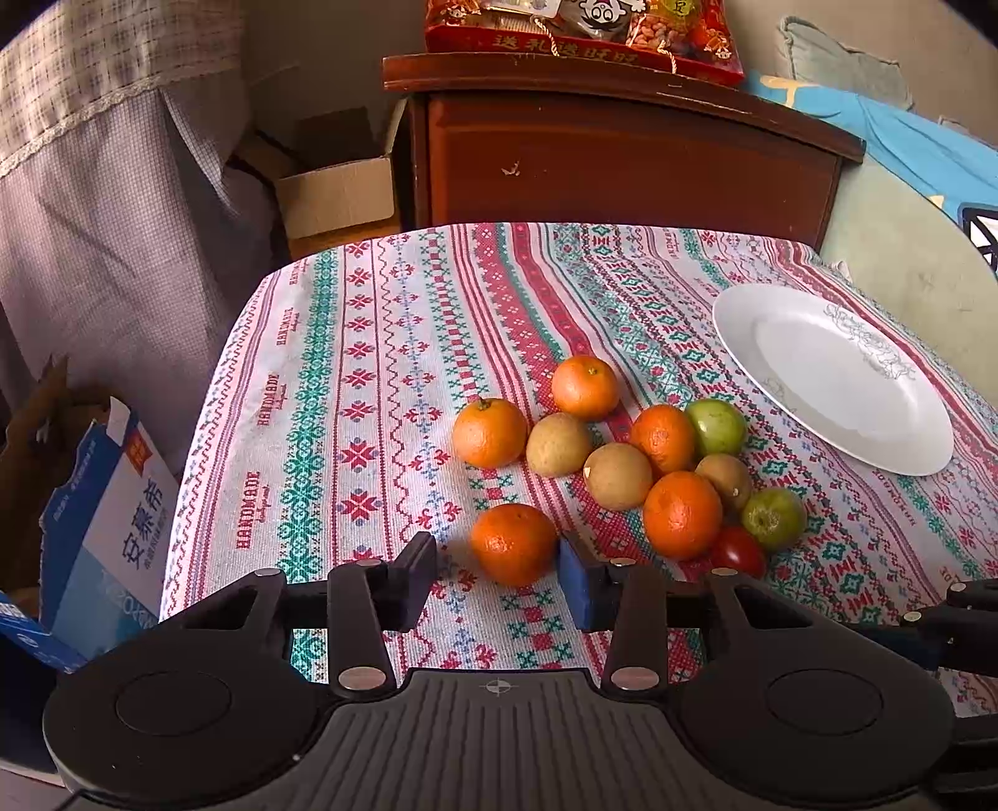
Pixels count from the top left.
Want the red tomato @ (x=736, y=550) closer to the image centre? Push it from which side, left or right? right
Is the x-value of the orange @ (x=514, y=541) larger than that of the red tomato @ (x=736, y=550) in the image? no
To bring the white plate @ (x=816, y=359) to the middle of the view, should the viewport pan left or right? right
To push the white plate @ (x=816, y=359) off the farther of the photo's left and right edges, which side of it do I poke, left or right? right
